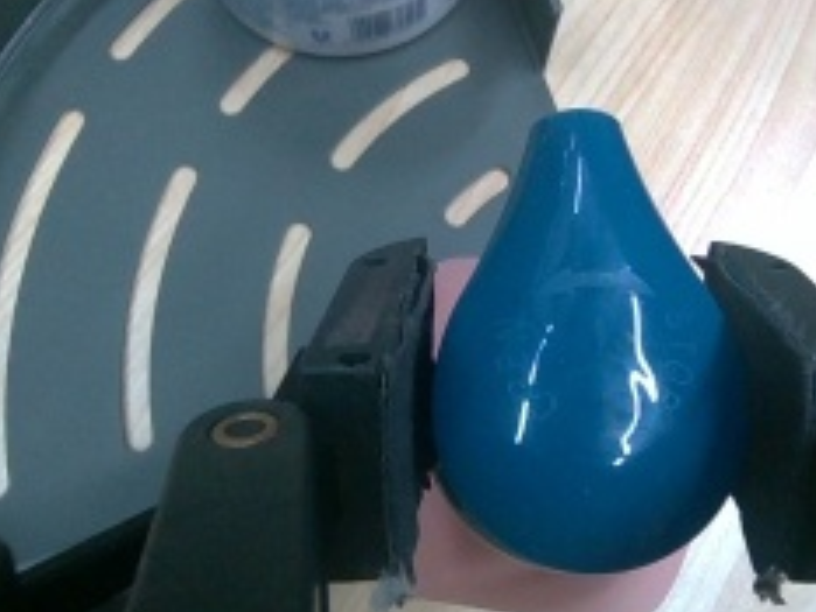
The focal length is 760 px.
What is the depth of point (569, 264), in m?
0.091
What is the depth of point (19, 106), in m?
0.236
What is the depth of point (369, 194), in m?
0.241
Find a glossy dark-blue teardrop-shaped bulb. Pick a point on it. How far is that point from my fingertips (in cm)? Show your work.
Where the fingertips would meet: at (562, 330), depth ≈ 11.4 cm
Glossy dark-blue teardrop-shaped bulb: at (586, 368), depth ≈ 8.7 cm
Ahead = object depth - fingertip depth = 8.7 - 11.4 = -2.7 cm
Right of the fingertips ≈ 0.1 cm
Down from the fingertips ≈ 0.3 cm
Total distance = sqrt(ahead^2 + right^2 + down^2) = sqrt((-2.7)^2 + 0.1^2 + 0.3^2) = 2.7 cm
